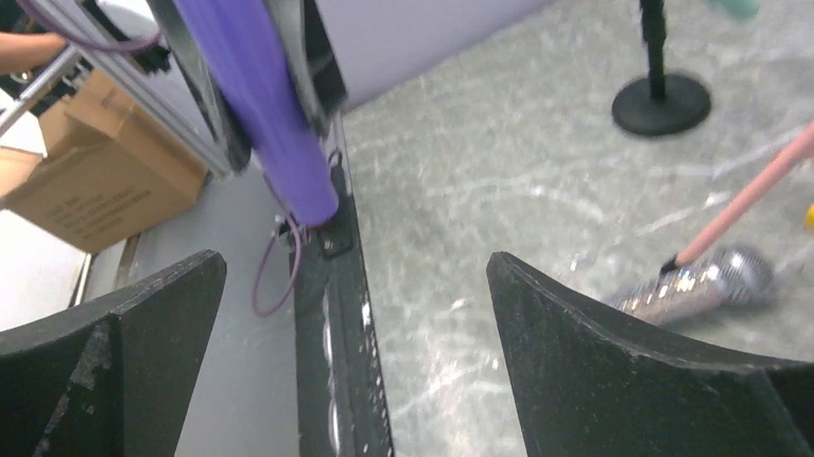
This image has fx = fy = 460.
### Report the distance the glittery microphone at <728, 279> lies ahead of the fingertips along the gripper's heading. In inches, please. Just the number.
4.9

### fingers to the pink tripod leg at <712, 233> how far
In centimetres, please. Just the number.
40.8

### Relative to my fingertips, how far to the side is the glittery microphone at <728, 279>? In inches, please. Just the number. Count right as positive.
12.6

